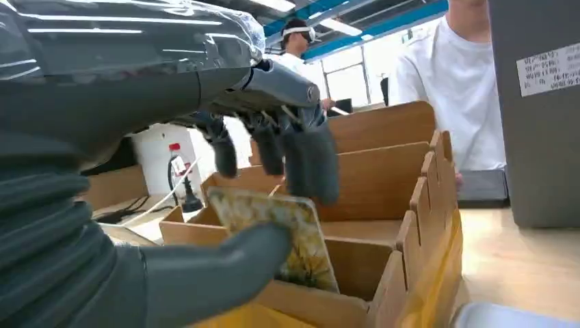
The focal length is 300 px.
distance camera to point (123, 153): 0.981 m.
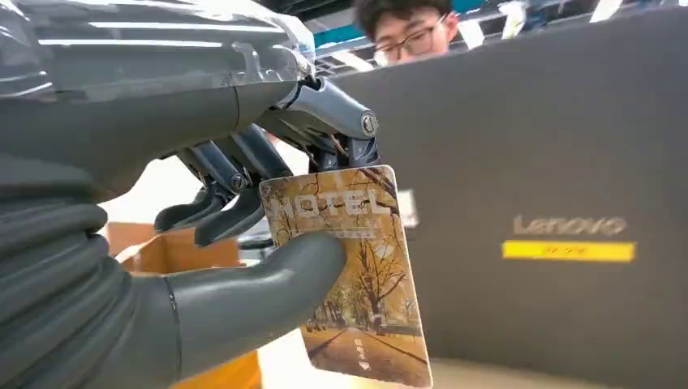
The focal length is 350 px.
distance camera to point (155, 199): 0.660 m.
